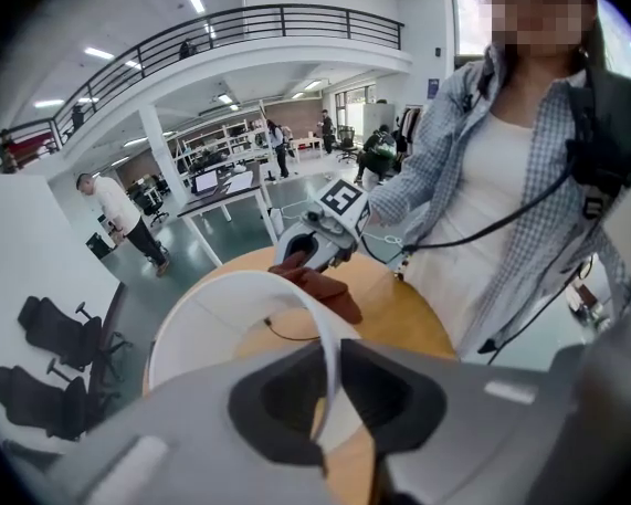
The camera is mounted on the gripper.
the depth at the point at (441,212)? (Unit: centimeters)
28.5 cm
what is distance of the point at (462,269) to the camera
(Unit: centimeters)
26.1 cm
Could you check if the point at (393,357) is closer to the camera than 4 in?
yes
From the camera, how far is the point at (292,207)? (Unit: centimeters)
235.2 cm
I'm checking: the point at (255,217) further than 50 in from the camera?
yes
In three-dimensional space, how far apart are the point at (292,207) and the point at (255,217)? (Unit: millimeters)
540 mm
